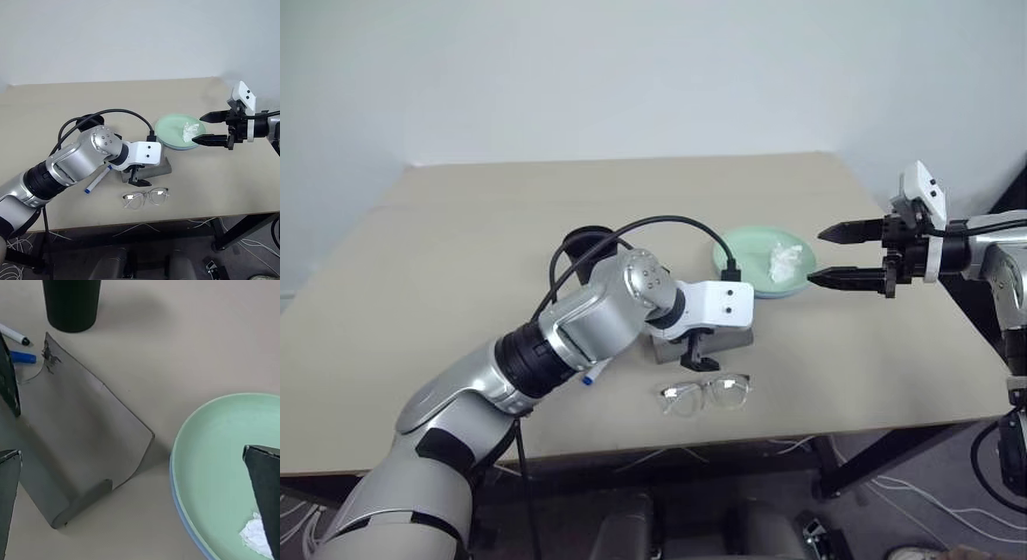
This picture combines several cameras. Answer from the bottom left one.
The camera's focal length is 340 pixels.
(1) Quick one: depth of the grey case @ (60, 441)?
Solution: 11.4in
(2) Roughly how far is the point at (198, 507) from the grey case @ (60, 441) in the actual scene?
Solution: 4.9in
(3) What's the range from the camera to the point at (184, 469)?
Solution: 10.8in
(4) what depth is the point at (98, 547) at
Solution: 9.5in
